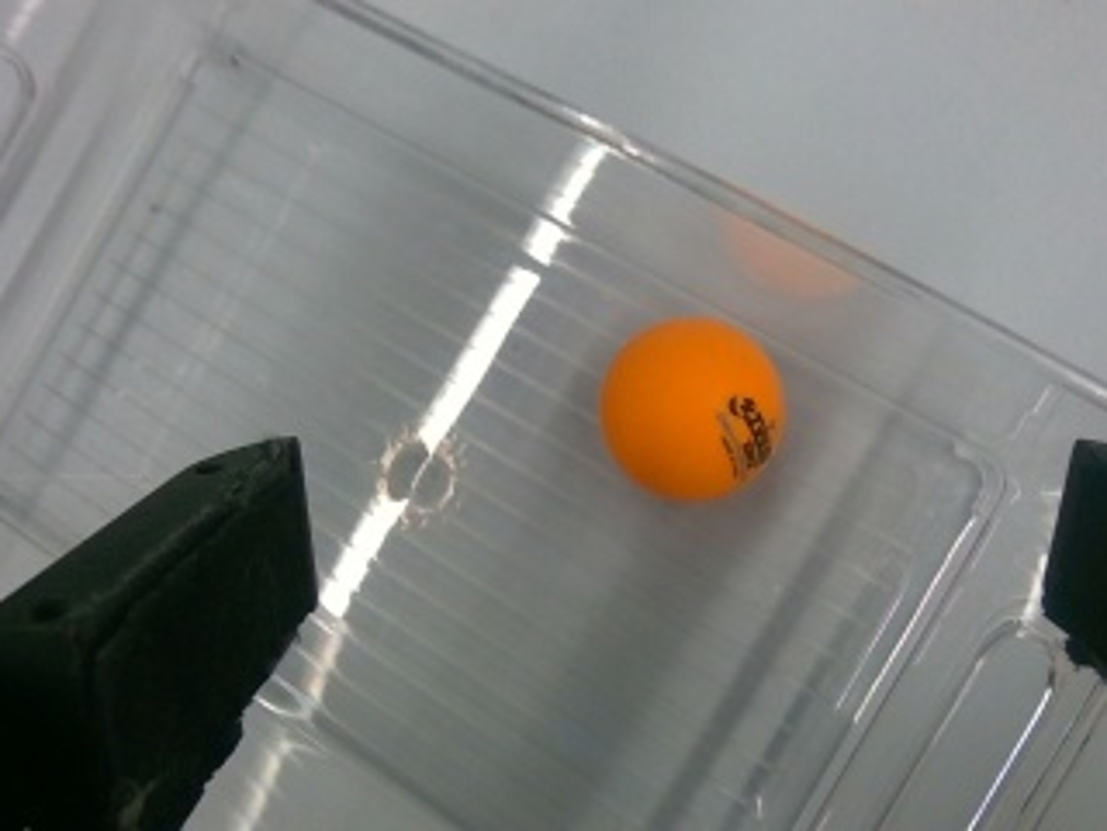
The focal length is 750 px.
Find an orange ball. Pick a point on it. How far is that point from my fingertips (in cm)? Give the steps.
Where the fingertips would meet: at (676, 465), depth ≈ 11.4 cm
Orange ball: at (690, 389), depth ≈ 15.5 cm
Forward = object depth - fingertip depth = 15.5 - 11.4 = 4.1 cm
Right of the fingertips ≈ 0.6 cm
Down from the fingertips ≈ -1.3 cm
Straight-line distance = √(forward² + right² + down²) = √(4.1² + 0.6² + (-1.3)²) = 4.3 cm
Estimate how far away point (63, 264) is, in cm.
23.4
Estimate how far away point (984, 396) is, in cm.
18.8
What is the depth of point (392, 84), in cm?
21.9
